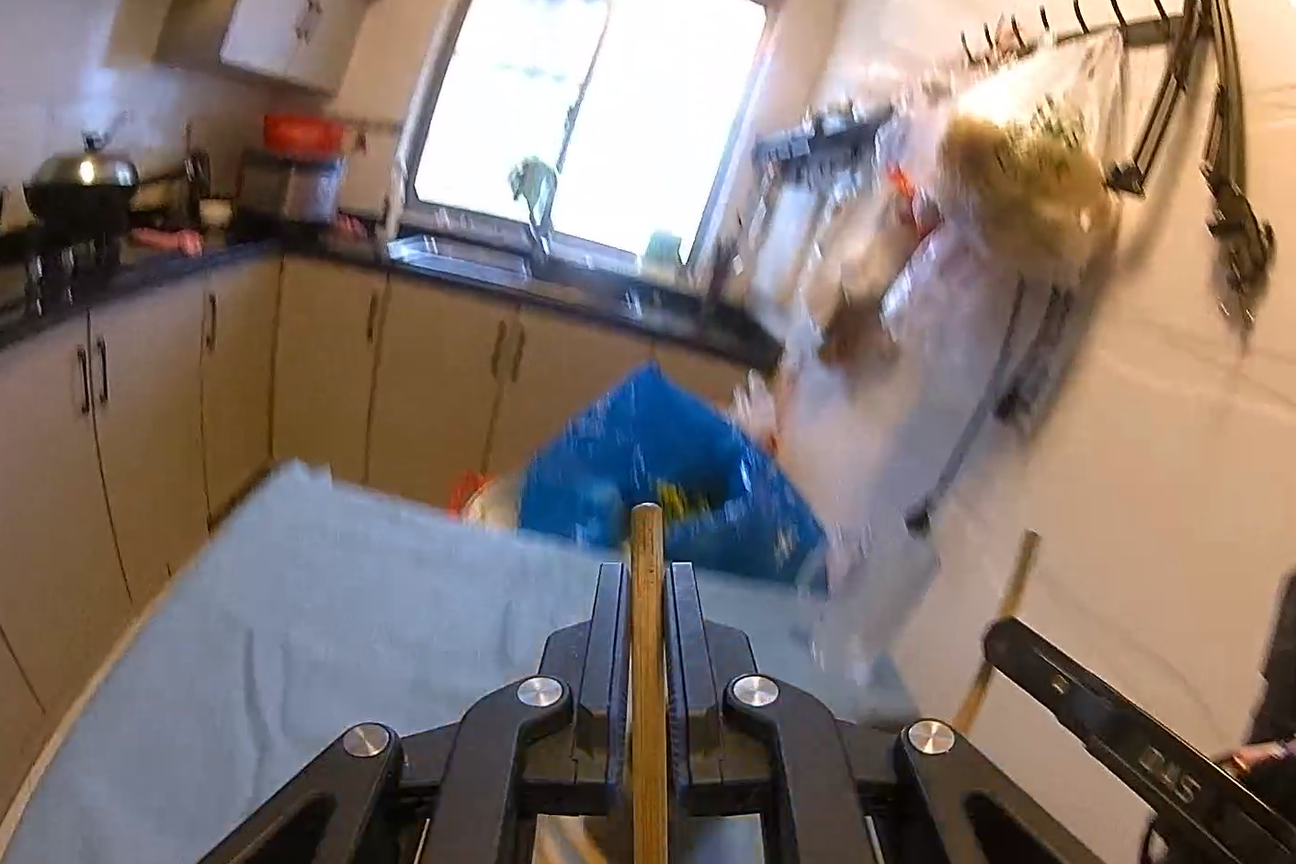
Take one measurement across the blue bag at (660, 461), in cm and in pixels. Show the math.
Physical size: about 37.3 cm
Edges: (553, 441), (794, 488)
Size in pixels = sqrt((794 - 553)^2 + (488 - 441)^2) = 246 px
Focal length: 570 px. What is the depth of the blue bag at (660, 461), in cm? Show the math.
Depth = focal length * physical size / size in pixels = 570 * 37.3 / 246 = 86.4 cm
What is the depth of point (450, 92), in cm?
173.9
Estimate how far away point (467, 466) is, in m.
1.555
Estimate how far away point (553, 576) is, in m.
0.531
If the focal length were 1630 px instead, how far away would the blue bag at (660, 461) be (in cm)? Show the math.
Depth = focal length * physical size / size in pixels = 1630 * 37.3 / 246 = 247.2 cm
